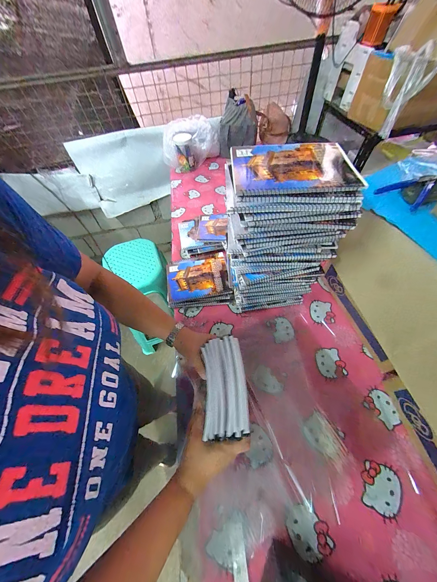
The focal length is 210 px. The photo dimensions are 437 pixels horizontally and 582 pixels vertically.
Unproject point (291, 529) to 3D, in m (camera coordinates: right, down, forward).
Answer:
(0.139, 0.450, 0.389)

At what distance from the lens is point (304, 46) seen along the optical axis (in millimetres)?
987

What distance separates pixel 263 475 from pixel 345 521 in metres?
0.160

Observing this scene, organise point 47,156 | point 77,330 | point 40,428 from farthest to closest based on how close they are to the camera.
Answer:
point 47,156 > point 77,330 > point 40,428

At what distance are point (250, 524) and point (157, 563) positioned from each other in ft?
0.738

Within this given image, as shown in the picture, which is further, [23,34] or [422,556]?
[23,34]

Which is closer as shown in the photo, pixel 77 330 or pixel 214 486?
pixel 77 330

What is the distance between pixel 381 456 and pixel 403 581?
168mm

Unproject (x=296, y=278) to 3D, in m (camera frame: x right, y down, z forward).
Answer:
(0.196, -0.032, 0.520)

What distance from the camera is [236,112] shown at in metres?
1.105

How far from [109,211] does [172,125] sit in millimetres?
657

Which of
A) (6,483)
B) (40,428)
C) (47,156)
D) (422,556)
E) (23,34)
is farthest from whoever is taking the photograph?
(47,156)

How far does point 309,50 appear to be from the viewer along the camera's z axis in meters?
1.003

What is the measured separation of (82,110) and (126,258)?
2.677 ft

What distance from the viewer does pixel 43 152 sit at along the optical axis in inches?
44.58

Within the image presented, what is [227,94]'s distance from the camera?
107.0 centimetres

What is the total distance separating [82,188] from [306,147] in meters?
1.379

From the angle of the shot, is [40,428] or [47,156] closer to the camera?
[40,428]

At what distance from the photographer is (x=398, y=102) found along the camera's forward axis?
2.579 feet

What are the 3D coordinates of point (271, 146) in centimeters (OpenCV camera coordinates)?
(10.2, -27.7, 39.6)

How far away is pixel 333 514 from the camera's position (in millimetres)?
391

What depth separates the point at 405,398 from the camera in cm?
44.9

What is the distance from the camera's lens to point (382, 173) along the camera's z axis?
0.460 metres
